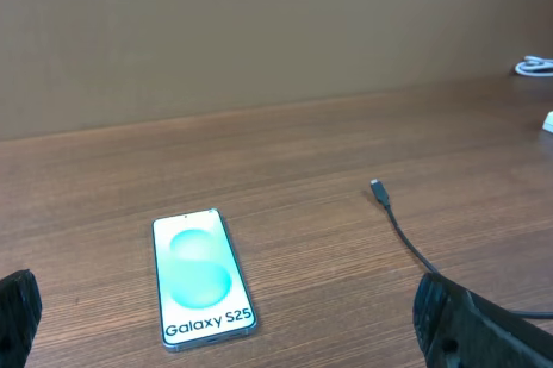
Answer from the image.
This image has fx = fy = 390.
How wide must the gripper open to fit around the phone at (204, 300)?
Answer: It measures about 6.9 centimeters.
